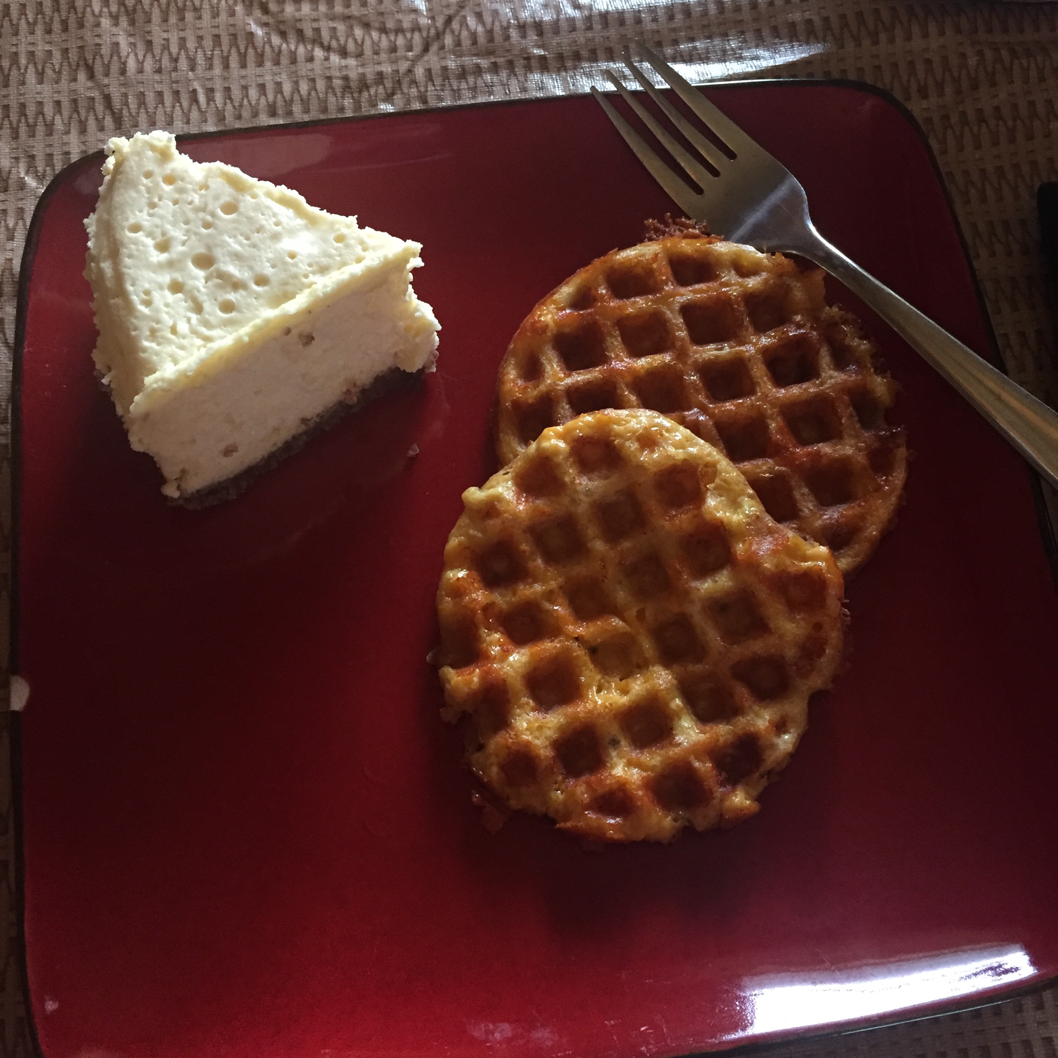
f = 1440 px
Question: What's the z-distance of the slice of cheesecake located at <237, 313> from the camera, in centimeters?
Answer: Around 35.4 centimeters.

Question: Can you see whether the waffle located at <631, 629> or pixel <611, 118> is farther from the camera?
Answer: Pixel <611, 118>.

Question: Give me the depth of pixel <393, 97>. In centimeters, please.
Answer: Around 44.4 centimeters.

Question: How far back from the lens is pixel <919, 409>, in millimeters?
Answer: Around 391 millimeters.

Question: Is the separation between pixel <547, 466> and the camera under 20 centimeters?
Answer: No.

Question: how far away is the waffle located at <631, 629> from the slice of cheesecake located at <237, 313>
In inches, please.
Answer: Around 4.9 inches.

